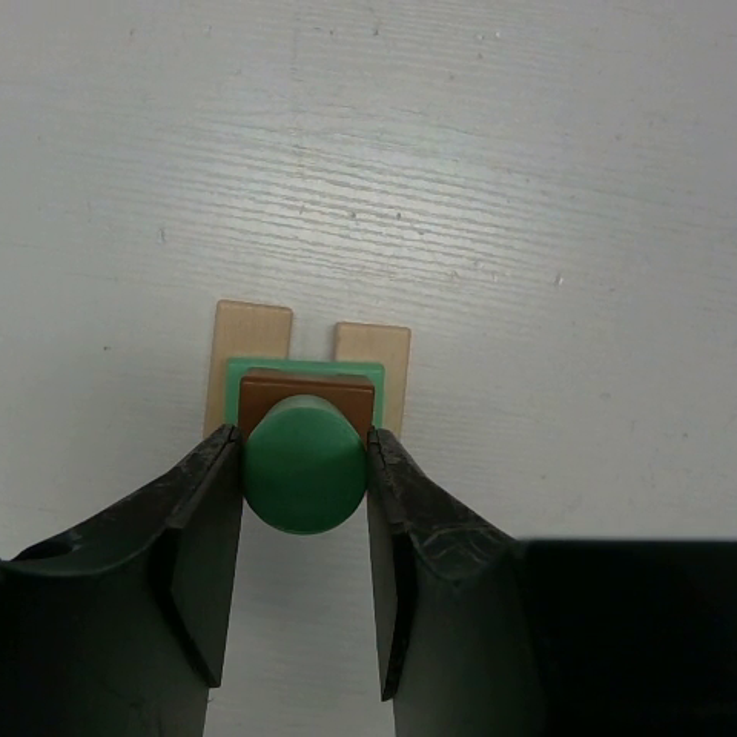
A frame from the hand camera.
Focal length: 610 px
Prompt: If the wooden block located at (x=249, y=329) and the round green block located at (x=303, y=453) swapped places, would the wooden block located at (x=249, y=329) end up closer to the camera than it is now?
Response: Yes.

Prompt: Zoomed in at the bottom of this image and scrolling up, which of the round green block located at (x=303, y=453) or the wooden block located at (x=249, y=329) comes into view first?
Response: The round green block.

Prompt: With a depth crop keeping only points farther than some threshold, which of the wooden block located at (x=249, y=329) or the round green block located at (x=303, y=453) could be kept while the other is removed?
Response: The wooden block.

